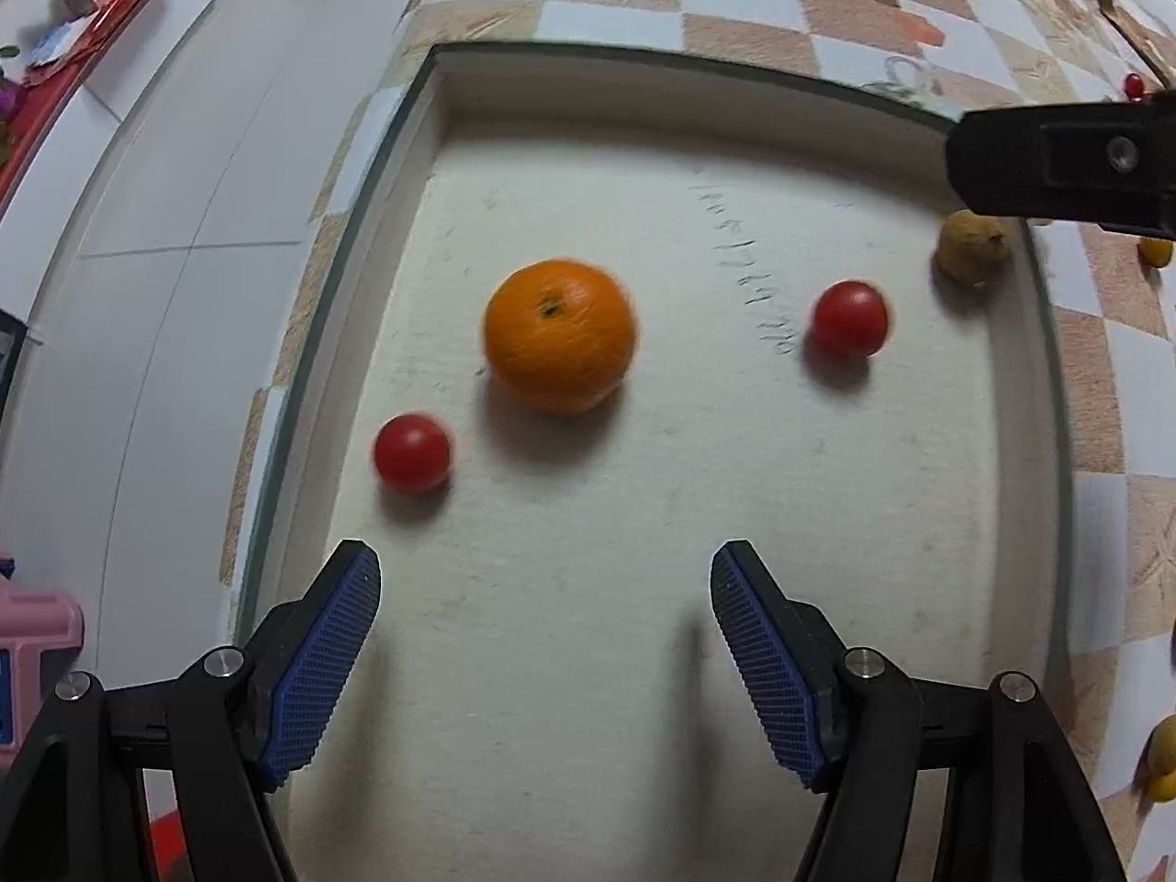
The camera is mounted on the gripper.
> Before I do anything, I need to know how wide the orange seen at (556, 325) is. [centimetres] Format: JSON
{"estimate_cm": 3.6}
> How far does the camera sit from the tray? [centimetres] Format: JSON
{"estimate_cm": 12.4}
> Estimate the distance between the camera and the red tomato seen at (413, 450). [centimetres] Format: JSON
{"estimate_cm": 13.5}
